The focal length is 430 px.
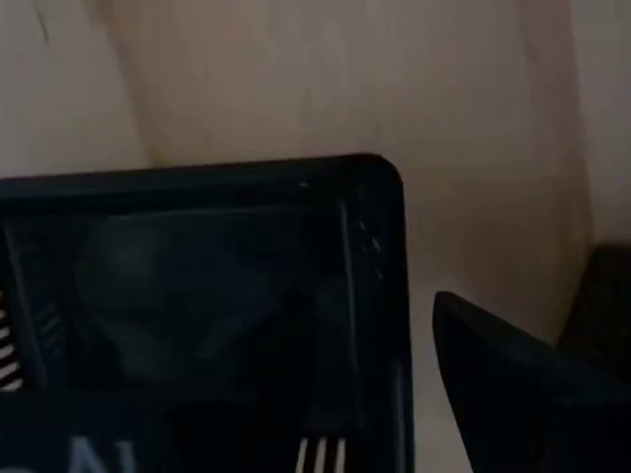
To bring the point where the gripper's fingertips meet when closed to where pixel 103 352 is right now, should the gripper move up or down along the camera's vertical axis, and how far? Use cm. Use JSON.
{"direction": "down", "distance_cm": 2.3}

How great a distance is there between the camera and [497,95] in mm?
124

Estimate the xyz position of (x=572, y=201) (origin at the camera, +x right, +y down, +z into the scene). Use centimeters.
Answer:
(8.0, -1.1, 12.8)

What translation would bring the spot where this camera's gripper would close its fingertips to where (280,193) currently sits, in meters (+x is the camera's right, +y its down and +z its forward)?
(-0.028, -0.033, 0.025)

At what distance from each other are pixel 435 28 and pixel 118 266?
12.9 cm

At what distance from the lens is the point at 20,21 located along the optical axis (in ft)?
0.46

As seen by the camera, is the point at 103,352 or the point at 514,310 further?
the point at 103,352

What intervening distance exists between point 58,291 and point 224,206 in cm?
7.1

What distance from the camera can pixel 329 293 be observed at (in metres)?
0.14

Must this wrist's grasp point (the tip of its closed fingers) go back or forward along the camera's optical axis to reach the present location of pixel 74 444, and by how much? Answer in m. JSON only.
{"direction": "back", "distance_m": 0.074}

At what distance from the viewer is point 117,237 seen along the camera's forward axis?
0.492 feet

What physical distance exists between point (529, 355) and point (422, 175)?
0.07 meters

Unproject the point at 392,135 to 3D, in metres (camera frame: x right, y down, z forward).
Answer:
(0.024, -0.031, 0.131)

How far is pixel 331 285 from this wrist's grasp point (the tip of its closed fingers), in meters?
0.04

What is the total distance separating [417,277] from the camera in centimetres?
13.9

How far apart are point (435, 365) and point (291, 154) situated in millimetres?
87

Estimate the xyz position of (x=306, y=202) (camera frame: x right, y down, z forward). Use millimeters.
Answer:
(-2, -11, 137)

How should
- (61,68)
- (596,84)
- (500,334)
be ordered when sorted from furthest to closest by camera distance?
(61,68)
(596,84)
(500,334)

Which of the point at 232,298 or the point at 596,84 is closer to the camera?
the point at 596,84

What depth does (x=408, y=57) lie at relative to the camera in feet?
0.41

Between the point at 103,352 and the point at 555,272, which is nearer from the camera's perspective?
the point at 555,272

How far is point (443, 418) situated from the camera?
14.9cm

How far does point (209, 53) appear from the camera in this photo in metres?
0.13

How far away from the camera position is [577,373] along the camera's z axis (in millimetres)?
63

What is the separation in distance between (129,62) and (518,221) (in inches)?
5.23

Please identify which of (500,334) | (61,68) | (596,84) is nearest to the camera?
(500,334)

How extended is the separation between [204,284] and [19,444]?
0.12 m
